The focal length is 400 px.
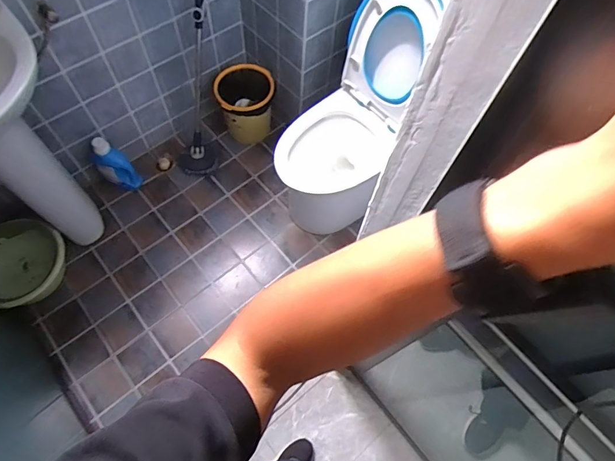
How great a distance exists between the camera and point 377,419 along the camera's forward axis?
1.375 metres

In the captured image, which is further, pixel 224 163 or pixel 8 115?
pixel 224 163

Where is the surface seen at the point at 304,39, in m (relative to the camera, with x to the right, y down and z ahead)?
(-0.013, -0.690, 1.452)

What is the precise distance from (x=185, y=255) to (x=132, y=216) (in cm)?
32.2

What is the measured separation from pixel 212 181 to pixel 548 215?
173.4cm

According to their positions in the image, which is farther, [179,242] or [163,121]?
[163,121]

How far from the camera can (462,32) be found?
1.053 ft

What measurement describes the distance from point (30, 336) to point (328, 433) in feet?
4.105

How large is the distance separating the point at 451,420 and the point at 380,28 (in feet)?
4.302

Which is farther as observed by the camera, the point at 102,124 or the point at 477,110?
the point at 102,124

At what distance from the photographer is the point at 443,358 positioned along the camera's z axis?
55.73 inches

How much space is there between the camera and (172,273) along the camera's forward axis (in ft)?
5.266

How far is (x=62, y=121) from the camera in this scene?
1468mm

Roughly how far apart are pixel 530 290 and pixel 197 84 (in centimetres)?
167.0

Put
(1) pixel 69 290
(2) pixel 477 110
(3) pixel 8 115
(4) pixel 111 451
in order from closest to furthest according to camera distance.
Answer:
1. (4) pixel 111 451
2. (2) pixel 477 110
3. (3) pixel 8 115
4. (1) pixel 69 290

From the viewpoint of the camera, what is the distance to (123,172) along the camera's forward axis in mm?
1683

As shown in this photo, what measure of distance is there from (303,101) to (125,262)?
100.7cm

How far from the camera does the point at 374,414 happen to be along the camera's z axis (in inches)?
54.38

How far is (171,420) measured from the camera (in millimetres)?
223

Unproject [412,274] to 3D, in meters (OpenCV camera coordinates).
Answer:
(0.052, 0.022, 0.202)

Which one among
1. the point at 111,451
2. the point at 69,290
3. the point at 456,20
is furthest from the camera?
the point at 69,290

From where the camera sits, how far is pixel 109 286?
1552 millimetres

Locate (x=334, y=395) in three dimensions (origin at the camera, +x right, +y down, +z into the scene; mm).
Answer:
(92, 585, 1408)
